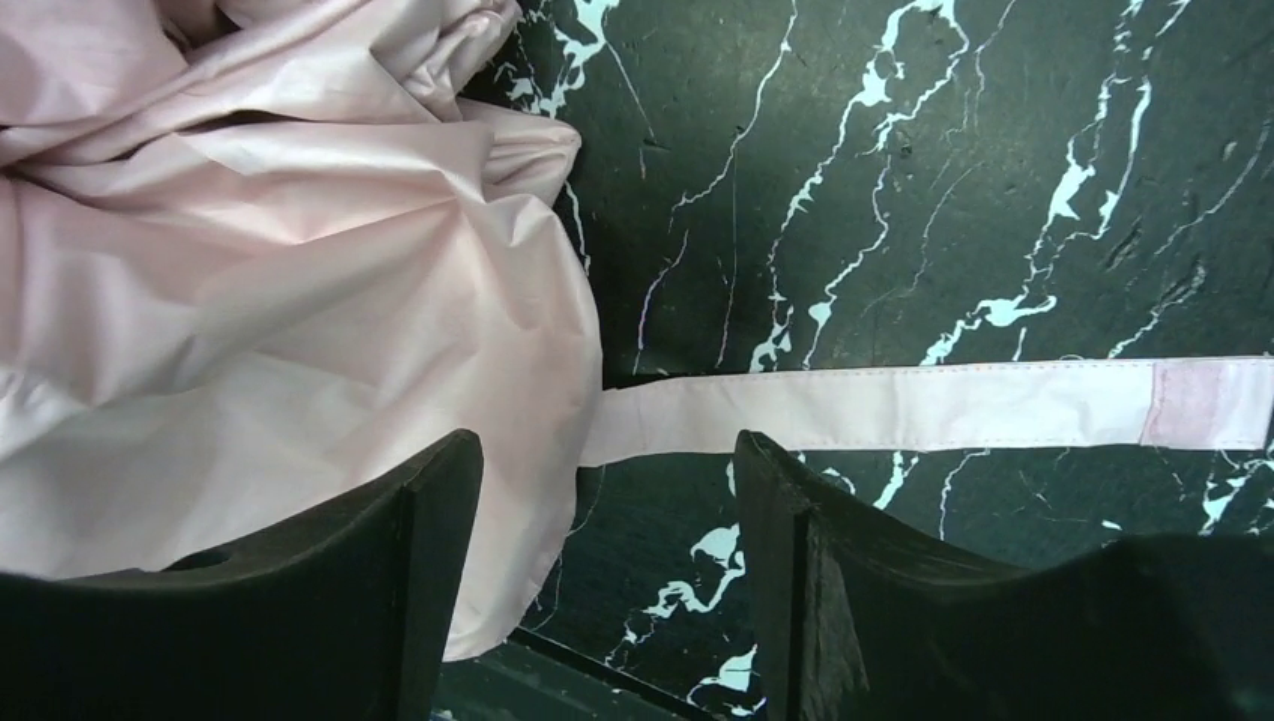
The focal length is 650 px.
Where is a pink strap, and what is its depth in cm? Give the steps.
Position in the image: (902, 406)
Opposite edges: (924, 366), (926, 451)
Apparent size = √((926 - 924)² + (451 - 366)²) = 85 px
Physical size ≈ 3.0 cm
Distance = focal length · physical size / apparent size = 650 · 3.0 / 85 = 22.9 cm
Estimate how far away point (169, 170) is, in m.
0.149
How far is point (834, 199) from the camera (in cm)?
20.4
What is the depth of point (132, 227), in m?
0.145
